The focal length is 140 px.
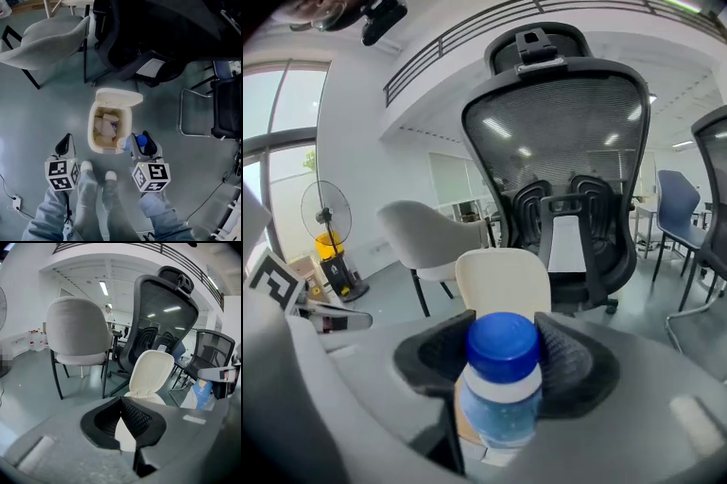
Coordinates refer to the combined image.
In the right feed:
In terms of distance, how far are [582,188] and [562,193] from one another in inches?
2.27

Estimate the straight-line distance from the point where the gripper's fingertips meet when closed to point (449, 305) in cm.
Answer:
111.4

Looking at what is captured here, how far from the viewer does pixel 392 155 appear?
8.075 ft

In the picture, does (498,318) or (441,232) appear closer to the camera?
(498,318)

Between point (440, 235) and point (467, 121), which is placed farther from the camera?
point (440, 235)

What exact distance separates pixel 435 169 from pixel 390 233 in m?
3.699

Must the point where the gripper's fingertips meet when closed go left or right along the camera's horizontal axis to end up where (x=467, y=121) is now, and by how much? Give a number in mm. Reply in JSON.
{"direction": "left", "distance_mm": 65}

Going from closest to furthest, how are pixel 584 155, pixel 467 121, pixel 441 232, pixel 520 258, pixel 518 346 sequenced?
pixel 518 346
pixel 520 258
pixel 584 155
pixel 467 121
pixel 441 232

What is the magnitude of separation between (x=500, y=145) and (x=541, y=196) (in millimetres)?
183

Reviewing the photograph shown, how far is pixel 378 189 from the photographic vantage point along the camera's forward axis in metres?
2.310

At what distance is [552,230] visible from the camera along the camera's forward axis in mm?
339

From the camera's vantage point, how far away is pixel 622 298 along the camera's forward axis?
2.143 ft

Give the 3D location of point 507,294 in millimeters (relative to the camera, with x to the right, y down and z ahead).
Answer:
(43, 106, 275)

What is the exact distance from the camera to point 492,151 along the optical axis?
0.356 m

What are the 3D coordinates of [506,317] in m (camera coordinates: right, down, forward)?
(0.014, 0.054, 0.095)

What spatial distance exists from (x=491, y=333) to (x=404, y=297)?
157.4 cm

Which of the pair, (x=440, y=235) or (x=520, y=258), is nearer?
(x=520, y=258)

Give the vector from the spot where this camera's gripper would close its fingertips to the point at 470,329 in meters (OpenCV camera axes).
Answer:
(-0.019, 0.008, -0.015)

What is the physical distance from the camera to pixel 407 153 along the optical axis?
273.9 cm

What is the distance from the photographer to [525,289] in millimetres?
251

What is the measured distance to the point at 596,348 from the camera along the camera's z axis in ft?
0.149

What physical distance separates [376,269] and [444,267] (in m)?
2.328

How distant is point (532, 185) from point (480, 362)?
0.408 meters

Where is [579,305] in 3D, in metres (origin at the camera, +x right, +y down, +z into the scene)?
(0.306, 0.212, 0.389)

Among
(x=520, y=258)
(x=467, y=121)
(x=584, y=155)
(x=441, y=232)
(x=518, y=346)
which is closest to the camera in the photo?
(x=518, y=346)

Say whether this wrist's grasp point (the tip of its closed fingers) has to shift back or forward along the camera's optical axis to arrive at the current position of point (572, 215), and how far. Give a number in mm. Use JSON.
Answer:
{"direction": "forward", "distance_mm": 193}

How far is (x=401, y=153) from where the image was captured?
2.620 metres
